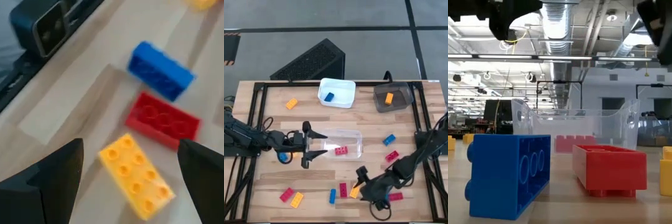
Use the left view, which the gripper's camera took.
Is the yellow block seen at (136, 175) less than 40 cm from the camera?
yes
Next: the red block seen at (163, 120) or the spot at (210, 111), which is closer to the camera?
The nearer one is the red block seen at (163, 120).
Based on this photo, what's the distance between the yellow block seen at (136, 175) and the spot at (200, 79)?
14 cm or so.
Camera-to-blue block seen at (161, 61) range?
Roughly 19 cm.
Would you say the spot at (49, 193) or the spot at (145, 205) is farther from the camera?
The spot at (145, 205) is the more distant one.
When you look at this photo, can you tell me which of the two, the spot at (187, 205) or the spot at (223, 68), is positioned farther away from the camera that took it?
The spot at (223, 68) is farther.
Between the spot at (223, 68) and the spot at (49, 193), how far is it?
My estimate is 24 cm.
